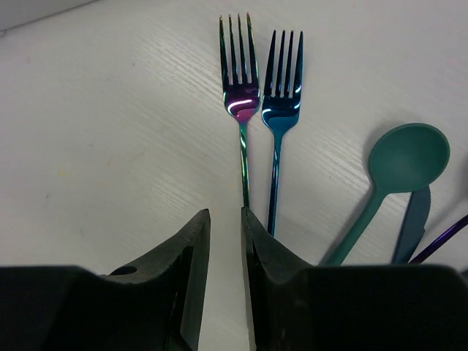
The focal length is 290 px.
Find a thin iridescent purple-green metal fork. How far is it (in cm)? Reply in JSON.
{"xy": [241, 95], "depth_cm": 18.3}
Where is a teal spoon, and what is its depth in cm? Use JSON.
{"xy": [410, 156], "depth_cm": 17.0}
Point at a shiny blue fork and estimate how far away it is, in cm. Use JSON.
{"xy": [280, 110], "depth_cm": 18.2}
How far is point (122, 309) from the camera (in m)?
0.048
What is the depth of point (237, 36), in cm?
18.2
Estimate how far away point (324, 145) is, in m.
0.184
